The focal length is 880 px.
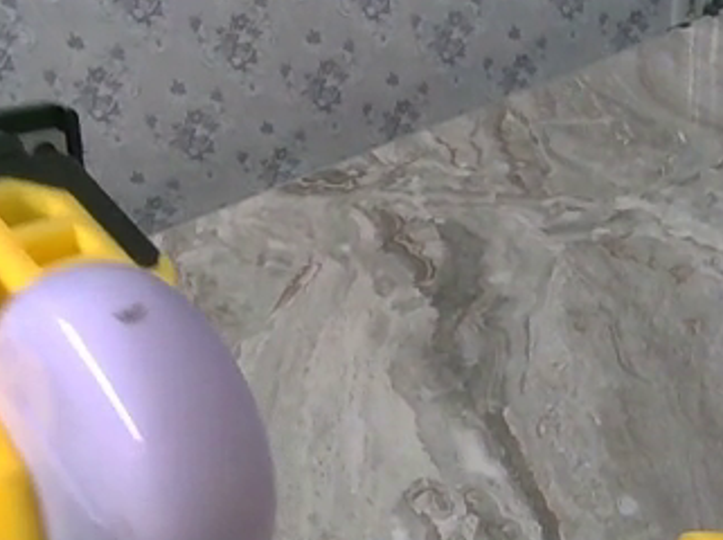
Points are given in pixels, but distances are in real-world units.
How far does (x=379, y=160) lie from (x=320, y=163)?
0.101 metres

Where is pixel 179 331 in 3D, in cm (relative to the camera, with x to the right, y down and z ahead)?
(-2.2, 0.8, 10.6)

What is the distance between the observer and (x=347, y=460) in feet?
1.633

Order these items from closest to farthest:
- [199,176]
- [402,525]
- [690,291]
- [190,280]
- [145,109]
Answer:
[402,525] → [690,291] → [190,280] → [145,109] → [199,176]

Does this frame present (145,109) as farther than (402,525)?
Yes

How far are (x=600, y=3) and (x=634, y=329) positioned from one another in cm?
38.2

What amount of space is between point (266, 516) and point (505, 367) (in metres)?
0.428

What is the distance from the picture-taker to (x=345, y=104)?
2.480 ft

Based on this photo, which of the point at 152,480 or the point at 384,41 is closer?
the point at 152,480

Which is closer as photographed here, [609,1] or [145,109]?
[145,109]

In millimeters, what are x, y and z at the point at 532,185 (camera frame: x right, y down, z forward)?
(122, -61, 637)

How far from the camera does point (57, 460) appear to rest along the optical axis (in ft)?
0.350

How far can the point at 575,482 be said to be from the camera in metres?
0.461

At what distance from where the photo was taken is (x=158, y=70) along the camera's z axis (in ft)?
2.210

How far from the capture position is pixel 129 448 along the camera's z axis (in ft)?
0.324

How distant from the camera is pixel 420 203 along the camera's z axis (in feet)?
2.130

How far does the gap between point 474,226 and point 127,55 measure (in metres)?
0.291

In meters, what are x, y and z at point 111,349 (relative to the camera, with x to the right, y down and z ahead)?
(-0.030, 0.009, 0.103)

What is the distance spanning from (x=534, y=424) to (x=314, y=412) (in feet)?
0.421

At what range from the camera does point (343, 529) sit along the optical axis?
46.7cm

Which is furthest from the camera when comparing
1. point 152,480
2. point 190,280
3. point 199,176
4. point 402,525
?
point 199,176

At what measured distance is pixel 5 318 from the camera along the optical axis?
113 millimetres

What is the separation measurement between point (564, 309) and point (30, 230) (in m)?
0.438
